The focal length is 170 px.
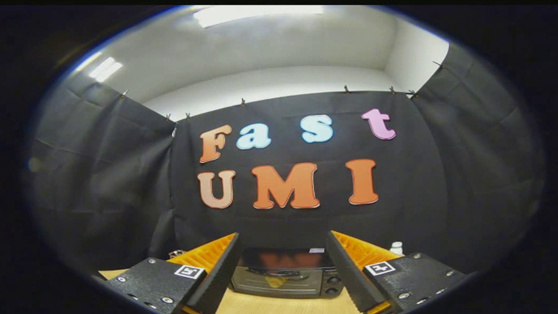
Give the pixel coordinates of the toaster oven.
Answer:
(286, 276)

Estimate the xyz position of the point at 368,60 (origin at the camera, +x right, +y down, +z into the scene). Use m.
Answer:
(1.137, -1.493, 1.708)

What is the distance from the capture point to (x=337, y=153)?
920mm

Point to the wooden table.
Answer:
(289,311)

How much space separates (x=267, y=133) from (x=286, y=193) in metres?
0.430

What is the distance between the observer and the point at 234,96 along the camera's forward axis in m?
1.821

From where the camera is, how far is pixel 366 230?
75.9 centimetres

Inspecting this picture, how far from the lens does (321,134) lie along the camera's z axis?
975mm

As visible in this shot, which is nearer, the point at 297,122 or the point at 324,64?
the point at 297,122

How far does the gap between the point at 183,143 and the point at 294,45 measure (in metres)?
1.673

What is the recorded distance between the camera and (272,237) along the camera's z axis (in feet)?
2.831

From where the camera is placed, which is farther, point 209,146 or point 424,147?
point 209,146

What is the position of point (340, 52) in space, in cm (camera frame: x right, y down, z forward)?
(72.8, -149.3, 166.9)

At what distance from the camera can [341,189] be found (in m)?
0.858

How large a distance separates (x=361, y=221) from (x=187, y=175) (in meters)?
1.164

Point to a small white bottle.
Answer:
(396, 247)

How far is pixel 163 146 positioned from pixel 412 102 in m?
1.837

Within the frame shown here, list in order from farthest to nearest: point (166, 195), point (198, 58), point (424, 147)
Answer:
point (198, 58), point (166, 195), point (424, 147)

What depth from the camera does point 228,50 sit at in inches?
63.19

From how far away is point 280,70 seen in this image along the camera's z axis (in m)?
1.880
